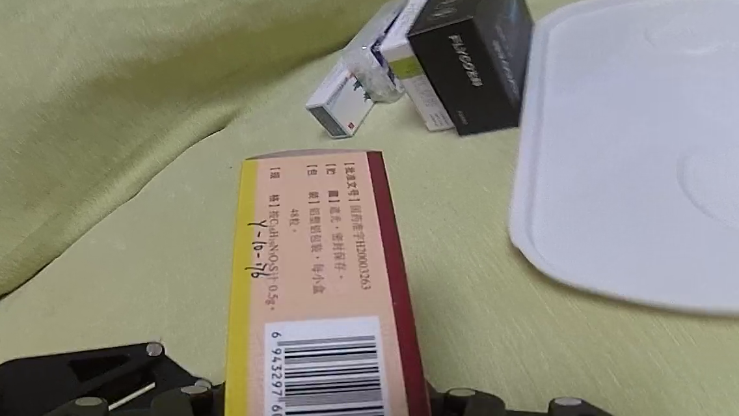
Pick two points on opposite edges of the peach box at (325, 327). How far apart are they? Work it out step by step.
Real span ≈ 3.7 cm
Endpoints: (228, 332), (414, 323)
Span in pixels = √((414 − 228)² + (332 − 323)²) = 186 px
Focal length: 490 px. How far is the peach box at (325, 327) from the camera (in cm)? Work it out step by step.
Distance from the camera = focal length × real span ÷ span in pixels = 490 × 3.7 ÷ 186 = 9.7 cm
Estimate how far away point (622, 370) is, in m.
0.160
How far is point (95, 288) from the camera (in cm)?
42.6
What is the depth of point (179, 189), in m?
0.483
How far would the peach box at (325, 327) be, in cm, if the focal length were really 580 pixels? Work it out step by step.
Distance from the camera = focal length × real span ÷ span in pixels = 580 × 3.7 ÷ 186 = 11.5 cm
